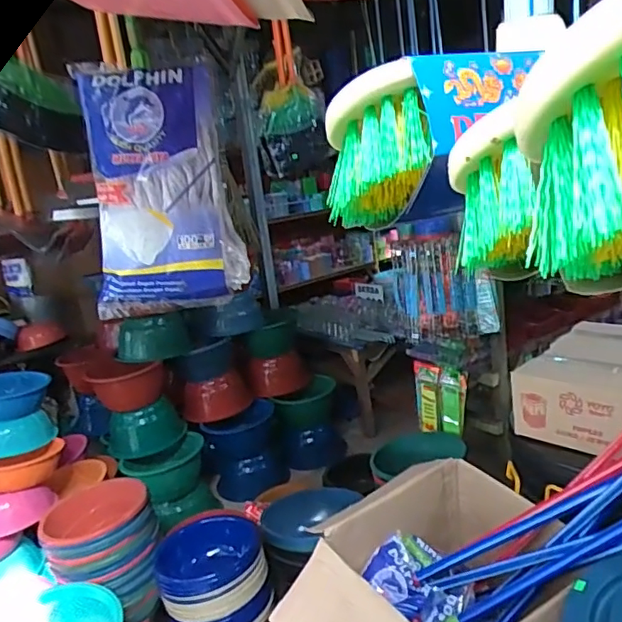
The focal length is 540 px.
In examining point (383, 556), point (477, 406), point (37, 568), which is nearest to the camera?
point (383, 556)

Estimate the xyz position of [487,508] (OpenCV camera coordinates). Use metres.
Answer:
(0.402, 0.450, 1.239)

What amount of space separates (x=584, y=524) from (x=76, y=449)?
199.0 centimetres

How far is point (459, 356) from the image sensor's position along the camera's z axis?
2.196 m

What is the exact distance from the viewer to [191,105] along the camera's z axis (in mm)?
677

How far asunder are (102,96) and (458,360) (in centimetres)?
181.6

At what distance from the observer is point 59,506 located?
5.284 ft

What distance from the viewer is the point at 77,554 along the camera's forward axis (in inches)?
57.07

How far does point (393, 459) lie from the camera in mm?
2142

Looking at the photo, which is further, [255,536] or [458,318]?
[458,318]

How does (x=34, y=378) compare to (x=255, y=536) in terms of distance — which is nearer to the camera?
(x=255, y=536)

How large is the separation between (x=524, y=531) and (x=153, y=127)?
92.3cm

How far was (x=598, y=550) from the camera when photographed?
0.915 meters

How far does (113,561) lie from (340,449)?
4.982 ft

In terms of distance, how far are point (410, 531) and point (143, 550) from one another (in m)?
0.865

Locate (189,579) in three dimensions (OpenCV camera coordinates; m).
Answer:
(-0.347, 0.763, 1.550)

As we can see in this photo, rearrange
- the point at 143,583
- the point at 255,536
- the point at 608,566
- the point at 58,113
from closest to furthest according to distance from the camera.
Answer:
the point at 608,566 → the point at 58,113 → the point at 143,583 → the point at 255,536

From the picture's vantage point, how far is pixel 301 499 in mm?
1826

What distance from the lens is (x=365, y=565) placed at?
3.550ft

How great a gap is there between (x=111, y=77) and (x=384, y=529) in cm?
94.1

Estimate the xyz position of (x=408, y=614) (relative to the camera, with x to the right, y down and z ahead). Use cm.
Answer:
(17.8, 55.4, 99.4)

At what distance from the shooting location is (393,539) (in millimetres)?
1077

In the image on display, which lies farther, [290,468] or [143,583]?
[290,468]
